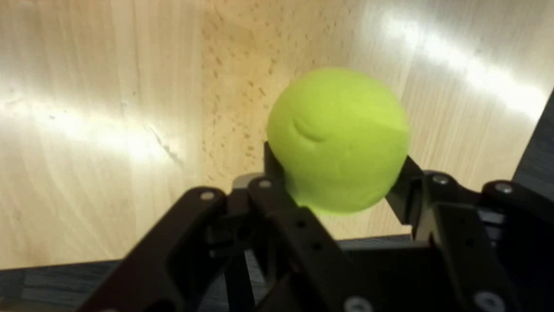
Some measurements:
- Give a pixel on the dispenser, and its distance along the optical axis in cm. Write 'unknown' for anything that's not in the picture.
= unknown
- Locate the yellow-green ball with one point. Write 'unknown' for anything that's not in the picture.
= (x=338, y=133)
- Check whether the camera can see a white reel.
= No
- I'd like the distance from the camera to the spot at (x=164, y=99). (Unit: cm)
= 19.4
- I want to know how far the spot at (x=39, y=134) is from the spot at (x=301, y=105). (Unit: cm)
= 14.9
